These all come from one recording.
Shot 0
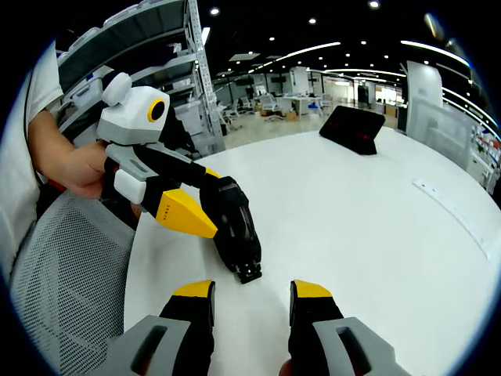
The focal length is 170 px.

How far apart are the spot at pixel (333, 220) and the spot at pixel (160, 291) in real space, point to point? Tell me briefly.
My estimate is 0.247 m.

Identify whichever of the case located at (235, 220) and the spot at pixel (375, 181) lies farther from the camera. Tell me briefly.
The spot at pixel (375, 181), it's more distant.

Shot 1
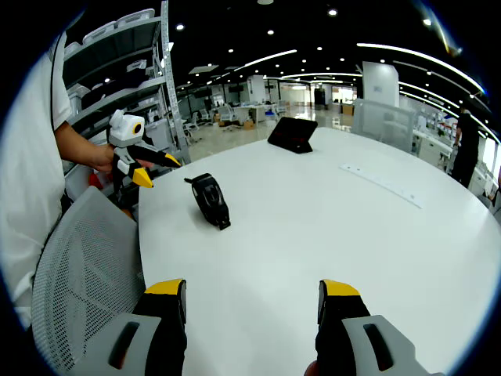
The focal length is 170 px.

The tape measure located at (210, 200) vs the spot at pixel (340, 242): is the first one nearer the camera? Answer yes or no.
no

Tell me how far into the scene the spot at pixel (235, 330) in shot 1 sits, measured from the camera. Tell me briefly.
About 0.153 m.

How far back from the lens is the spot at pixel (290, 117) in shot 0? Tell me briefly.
3.797 m, roughly.

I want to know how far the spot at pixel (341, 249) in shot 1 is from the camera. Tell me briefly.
About 0.231 m.

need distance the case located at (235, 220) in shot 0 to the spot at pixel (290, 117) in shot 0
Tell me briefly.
About 4.321 m.

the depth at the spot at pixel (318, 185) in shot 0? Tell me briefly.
Looks like 0.284 m.

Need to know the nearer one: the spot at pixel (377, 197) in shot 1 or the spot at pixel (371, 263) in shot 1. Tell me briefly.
The spot at pixel (371, 263) in shot 1.

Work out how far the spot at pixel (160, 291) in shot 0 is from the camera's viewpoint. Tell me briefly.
Depth: 0.157 m.

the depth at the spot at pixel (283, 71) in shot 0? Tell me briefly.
4.418 m or so.

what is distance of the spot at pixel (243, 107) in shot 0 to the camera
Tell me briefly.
Around 4.856 m.

